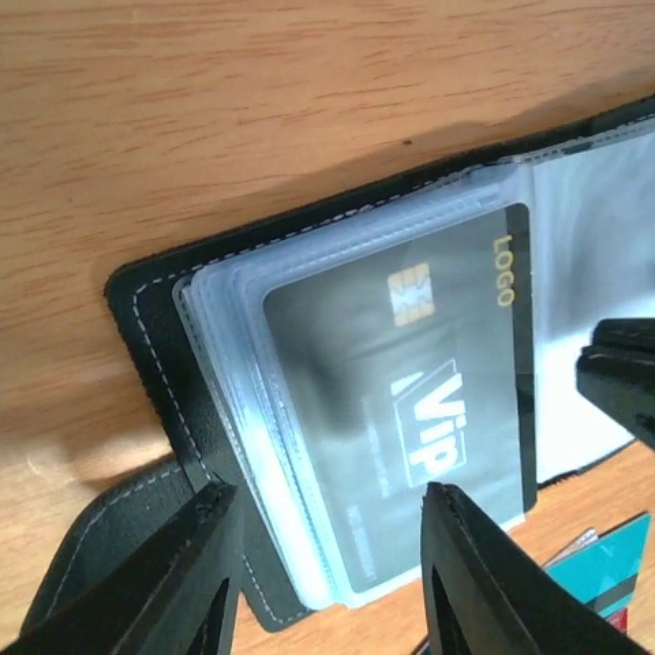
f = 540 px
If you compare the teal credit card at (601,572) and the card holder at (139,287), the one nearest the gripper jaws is the card holder.
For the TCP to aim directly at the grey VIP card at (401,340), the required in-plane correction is 13 mm right and 24 mm up.
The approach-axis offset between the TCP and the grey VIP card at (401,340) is 21 mm.
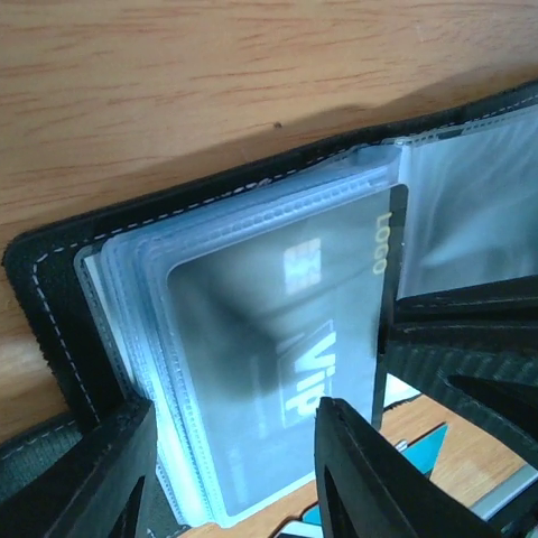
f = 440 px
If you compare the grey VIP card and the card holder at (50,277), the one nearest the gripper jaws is the grey VIP card.
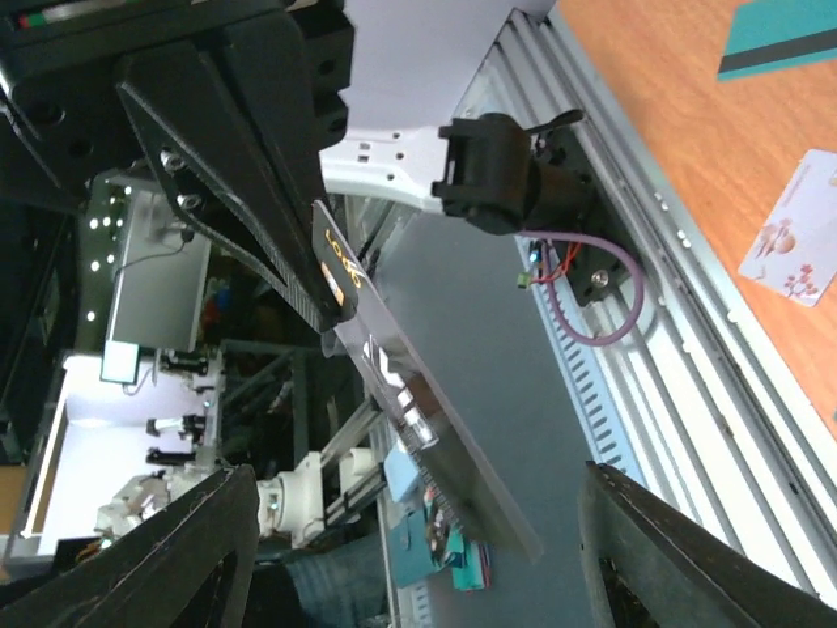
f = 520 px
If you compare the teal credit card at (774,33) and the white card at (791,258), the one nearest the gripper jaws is the white card.
